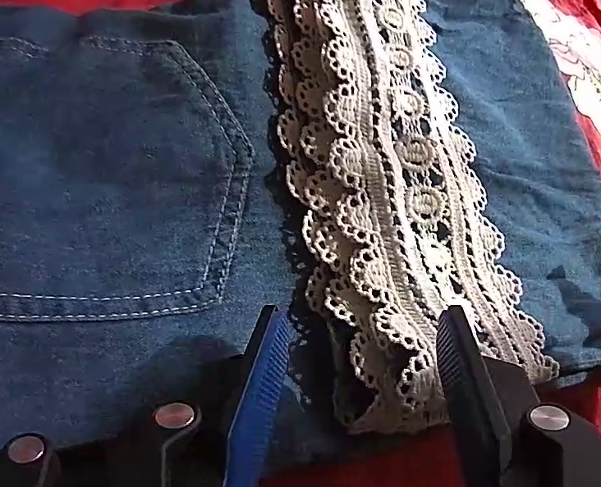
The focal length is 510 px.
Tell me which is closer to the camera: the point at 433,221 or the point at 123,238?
the point at 123,238

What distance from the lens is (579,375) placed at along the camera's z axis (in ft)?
0.559

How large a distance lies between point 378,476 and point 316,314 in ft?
0.196

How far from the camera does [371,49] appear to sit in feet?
0.564

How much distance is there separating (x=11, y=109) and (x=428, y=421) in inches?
6.02

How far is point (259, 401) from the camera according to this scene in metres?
0.097

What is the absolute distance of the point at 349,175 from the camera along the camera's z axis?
0.527 ft

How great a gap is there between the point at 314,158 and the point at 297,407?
80 millimetres

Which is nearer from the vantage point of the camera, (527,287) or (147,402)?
(147,402)

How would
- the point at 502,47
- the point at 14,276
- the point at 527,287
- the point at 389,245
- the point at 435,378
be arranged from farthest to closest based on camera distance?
the point at 502,47 → the point at 527,287 → the point at 389,245 → the point at 435,378 → the point at 14,276

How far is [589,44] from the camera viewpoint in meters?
0.325

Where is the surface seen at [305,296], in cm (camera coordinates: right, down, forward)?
(0.1, 1.6, 15.4)

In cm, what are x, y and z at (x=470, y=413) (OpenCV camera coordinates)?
(3.0, 3.2, 8.5)

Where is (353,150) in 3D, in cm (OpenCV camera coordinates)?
(1.7, -3.0, 16.2)

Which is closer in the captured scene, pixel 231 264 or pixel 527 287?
pixel 231 264

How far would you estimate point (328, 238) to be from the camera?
0.157 meters

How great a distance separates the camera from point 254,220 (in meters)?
0.156

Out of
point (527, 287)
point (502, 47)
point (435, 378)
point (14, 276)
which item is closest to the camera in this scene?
point (14, 276)

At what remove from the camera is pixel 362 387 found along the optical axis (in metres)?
0.141

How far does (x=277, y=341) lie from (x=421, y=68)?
4.86 inches

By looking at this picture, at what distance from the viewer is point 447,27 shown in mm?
219

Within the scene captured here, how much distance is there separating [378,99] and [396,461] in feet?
0.409

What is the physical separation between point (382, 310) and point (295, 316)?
1.04 inches
